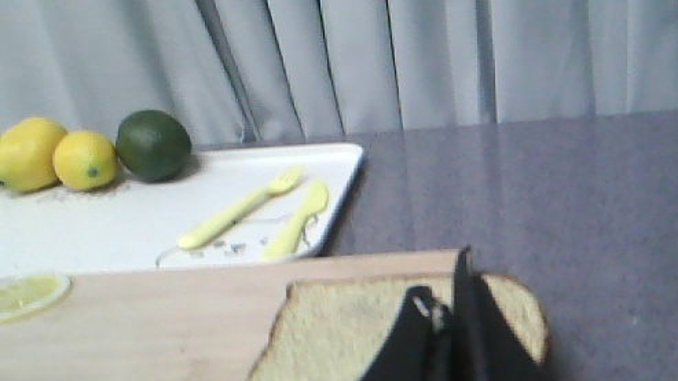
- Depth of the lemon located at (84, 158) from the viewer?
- Around 66.0 centimetres.
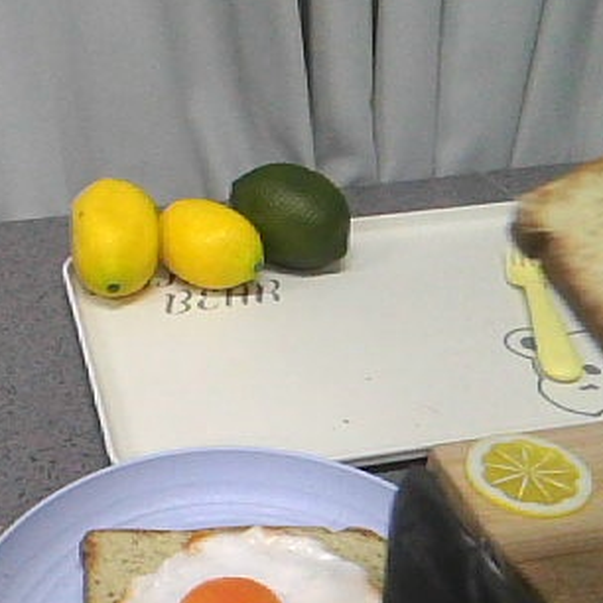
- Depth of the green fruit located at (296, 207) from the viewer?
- Around 63.7 centimetres.
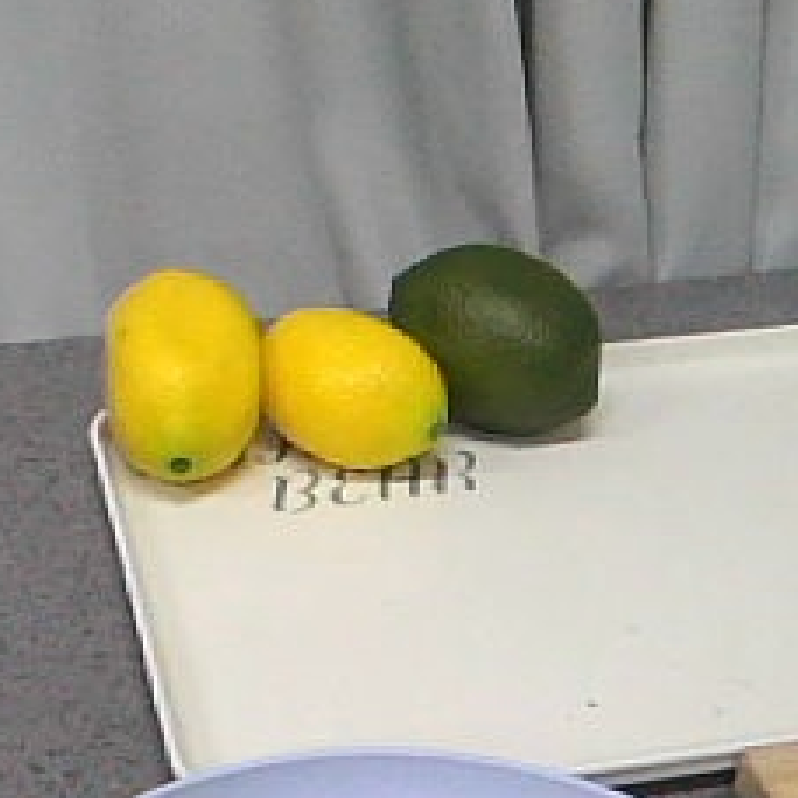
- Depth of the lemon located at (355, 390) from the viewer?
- Around 62.1 centimetres.
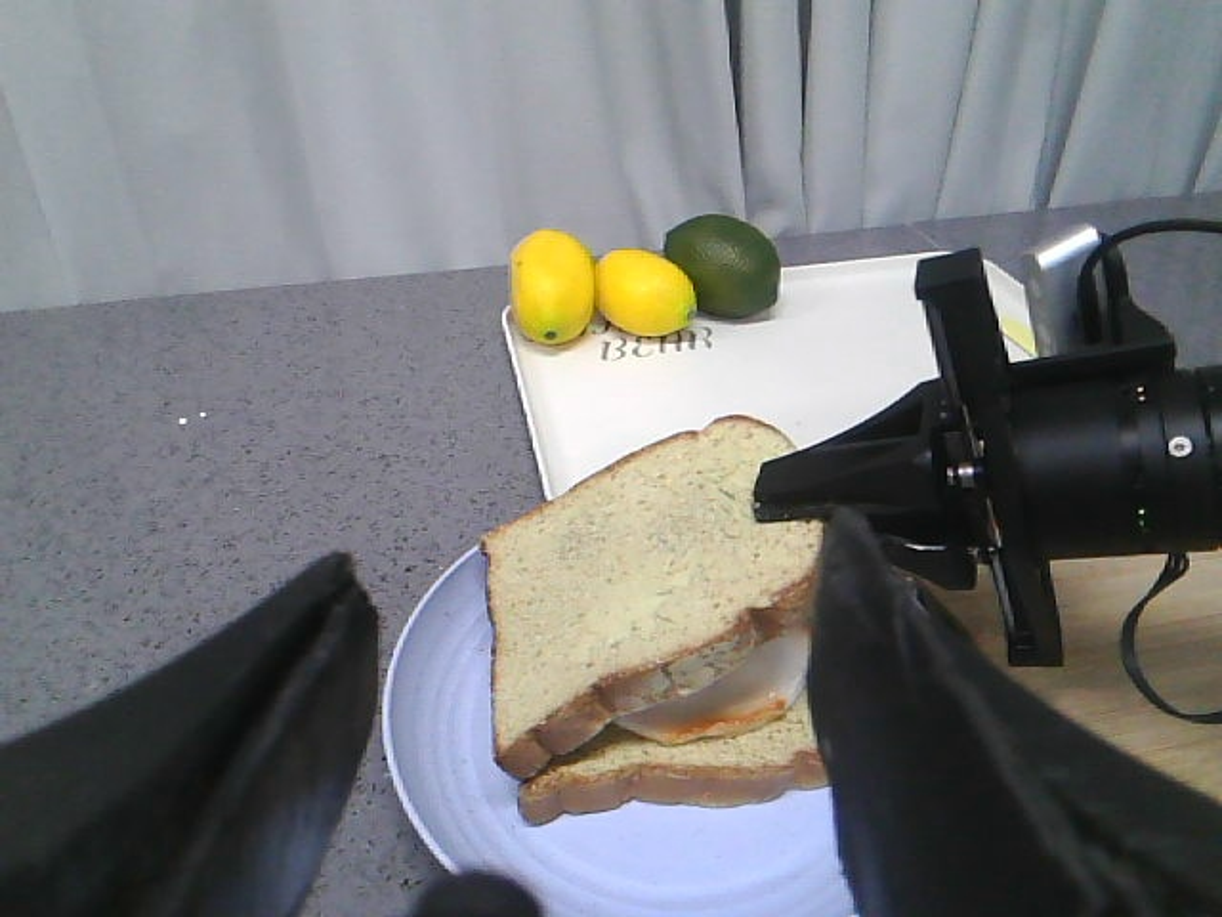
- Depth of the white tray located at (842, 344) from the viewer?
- Around 63.9 centimetres.
